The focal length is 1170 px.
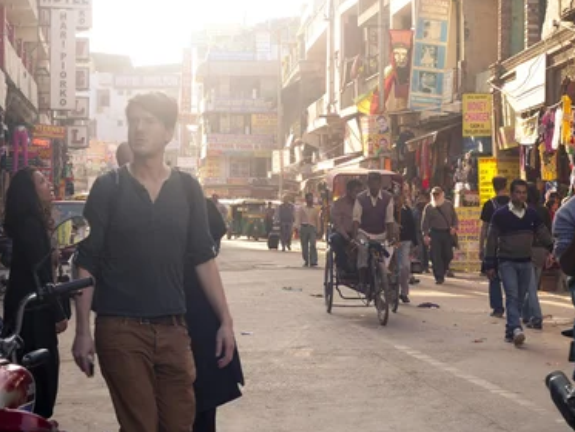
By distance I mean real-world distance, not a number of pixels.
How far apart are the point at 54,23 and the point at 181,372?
39.0 meters

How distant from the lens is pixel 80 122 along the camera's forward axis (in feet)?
226

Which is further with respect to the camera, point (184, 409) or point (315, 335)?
point (315, 335)

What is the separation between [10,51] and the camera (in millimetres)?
33199

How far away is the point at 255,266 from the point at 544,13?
910 cm

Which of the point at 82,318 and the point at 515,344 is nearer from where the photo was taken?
the point at 82,318

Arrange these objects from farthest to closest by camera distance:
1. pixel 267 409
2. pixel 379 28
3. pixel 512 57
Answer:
pixel 379 28 > pixel 512 57 > pixel 267 409

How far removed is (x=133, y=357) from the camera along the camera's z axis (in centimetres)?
470

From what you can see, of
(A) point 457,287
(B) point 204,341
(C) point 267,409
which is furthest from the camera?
(A) point 457,287

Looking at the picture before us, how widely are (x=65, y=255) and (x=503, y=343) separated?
576cm

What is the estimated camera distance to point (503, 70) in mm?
27784

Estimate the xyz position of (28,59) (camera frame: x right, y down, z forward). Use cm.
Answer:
(-985, -596, 4485)

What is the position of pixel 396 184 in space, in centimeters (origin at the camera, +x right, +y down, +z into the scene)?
(261, -75, 2778)

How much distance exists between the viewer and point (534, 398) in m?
8.76

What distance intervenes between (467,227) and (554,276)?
562 centimetres

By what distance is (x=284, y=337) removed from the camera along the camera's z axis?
42.9ft

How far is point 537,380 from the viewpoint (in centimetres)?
973

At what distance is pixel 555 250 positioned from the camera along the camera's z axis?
21.5ft

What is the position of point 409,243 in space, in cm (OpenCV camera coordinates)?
(193, 43, 1839)

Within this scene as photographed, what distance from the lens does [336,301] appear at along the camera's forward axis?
1808 cm

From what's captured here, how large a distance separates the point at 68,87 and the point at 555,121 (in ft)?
81.2

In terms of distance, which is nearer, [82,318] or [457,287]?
[82,318]

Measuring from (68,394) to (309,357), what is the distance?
2.76m
